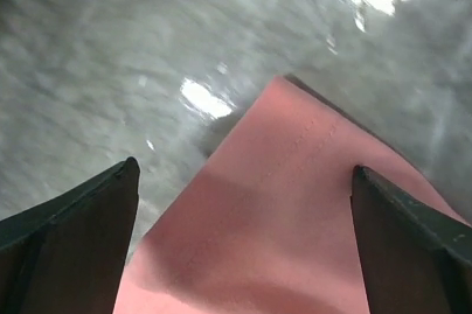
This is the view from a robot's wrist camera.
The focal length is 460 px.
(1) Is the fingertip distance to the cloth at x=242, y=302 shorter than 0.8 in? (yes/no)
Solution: No
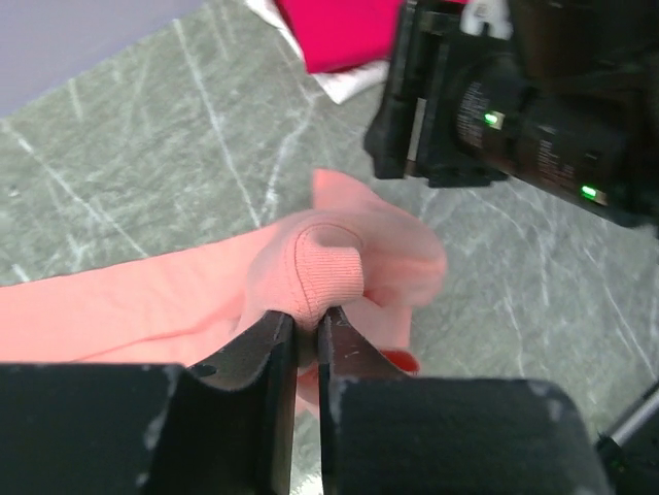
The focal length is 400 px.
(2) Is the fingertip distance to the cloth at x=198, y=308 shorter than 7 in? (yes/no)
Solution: No
